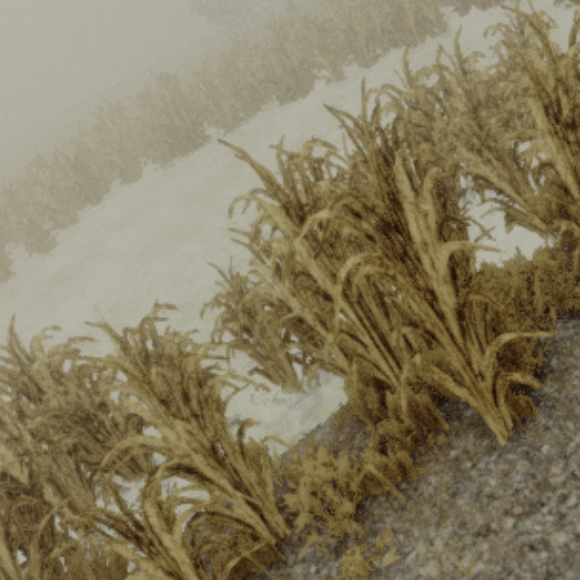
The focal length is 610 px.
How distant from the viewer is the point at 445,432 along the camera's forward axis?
3.78 metres

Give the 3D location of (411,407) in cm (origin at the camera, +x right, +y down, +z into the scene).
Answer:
(77, 70, 384)

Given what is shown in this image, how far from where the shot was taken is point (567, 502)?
9.87 ft

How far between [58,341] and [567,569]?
31.6ft

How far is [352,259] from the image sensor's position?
2747 mm

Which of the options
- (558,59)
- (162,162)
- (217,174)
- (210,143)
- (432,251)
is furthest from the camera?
(210,143)

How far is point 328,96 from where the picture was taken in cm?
1566

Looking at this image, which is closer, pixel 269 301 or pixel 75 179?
pixel 269 301

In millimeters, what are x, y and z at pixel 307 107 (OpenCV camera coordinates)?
(458, -4764, 15339)

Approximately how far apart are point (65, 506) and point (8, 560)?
901 millimetres

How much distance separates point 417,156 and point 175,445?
2.29m

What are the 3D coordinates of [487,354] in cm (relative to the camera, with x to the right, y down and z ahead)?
(102, 32, 308)

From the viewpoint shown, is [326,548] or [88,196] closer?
[326,548]

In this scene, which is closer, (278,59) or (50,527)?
(50,527)

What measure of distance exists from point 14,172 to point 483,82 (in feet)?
84.5

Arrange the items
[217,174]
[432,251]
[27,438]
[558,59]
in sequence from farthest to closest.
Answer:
1. [217,174]
2. [27,438]
3. [558,59]
4. [432,251]

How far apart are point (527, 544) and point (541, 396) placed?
0.89m

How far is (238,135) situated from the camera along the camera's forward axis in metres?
15.7

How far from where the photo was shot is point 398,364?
4117 millimetres

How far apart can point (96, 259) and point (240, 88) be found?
19.2ft

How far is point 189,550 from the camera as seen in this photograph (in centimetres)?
331

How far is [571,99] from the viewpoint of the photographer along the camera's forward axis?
3158mm
